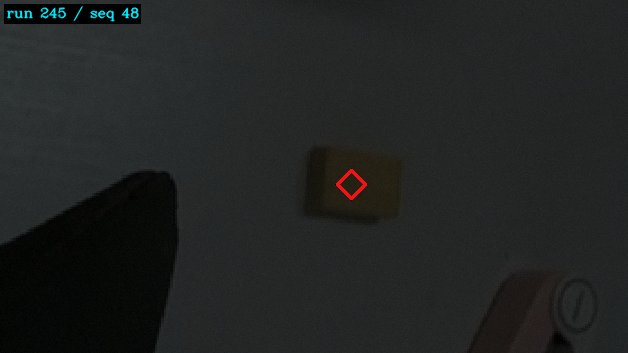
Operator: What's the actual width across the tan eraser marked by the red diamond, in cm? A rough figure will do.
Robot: Side to side, the width of the tan eraser marked by the red diamond is about 3 centimetres.
